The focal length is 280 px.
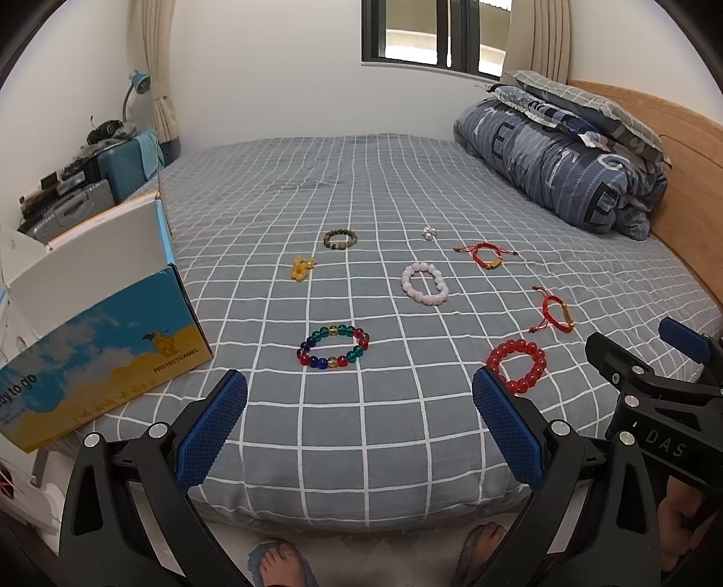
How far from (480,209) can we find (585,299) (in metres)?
0.359

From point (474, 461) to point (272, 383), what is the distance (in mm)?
184

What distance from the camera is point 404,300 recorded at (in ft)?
1.075

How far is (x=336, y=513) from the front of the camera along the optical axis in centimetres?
15.7

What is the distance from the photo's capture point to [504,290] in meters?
0.349

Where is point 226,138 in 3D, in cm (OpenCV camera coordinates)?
(-66.5, -78.9, 110.6)

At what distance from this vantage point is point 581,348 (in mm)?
257

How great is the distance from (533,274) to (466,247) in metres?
0.124

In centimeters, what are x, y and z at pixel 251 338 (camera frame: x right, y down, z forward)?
(-11.4, 4.5, 27.6)

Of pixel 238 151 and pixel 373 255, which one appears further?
pixel 238 151

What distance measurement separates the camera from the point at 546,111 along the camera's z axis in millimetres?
576

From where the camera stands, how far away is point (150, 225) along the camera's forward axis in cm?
31.8

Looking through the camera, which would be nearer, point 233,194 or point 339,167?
point 233,194

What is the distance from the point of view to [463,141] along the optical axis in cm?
111.2

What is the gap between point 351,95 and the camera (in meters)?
1.036

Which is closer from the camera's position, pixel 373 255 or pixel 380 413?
pixel 380 413

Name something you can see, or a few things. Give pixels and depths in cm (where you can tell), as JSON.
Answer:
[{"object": "bed", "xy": [361, 190], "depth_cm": 70.4}, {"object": "window", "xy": [433, 35]}]

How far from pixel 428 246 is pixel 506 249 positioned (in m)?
0.148
